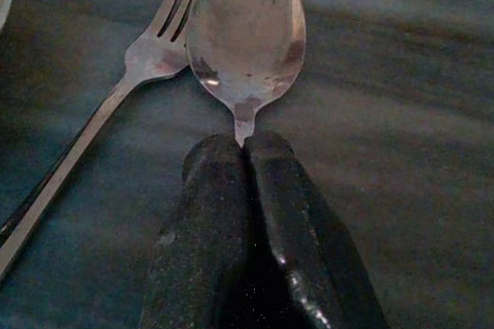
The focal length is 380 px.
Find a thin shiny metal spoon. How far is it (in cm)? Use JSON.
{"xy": [246, 44], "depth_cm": 12.8}
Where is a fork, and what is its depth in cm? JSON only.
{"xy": [155, 56], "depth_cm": 11.8}
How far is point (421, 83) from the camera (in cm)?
11.7
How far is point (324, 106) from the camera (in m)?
0.113
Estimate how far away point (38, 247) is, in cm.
9.1
